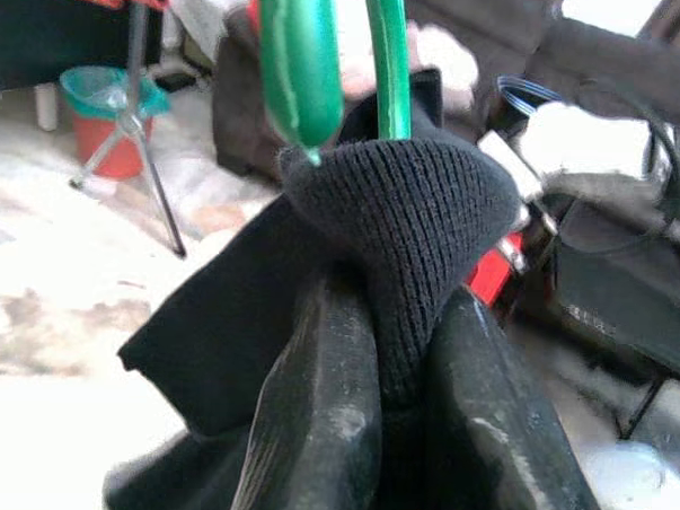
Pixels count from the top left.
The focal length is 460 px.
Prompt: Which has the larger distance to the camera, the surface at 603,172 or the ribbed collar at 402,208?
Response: The surface at 603,172 is the farther one.

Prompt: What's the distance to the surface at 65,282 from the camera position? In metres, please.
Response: 1.067 metres.

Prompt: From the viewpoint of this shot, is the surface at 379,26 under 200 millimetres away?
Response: Yes.

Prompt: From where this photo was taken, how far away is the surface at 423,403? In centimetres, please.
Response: Its depth is about 6.5 centimetres.

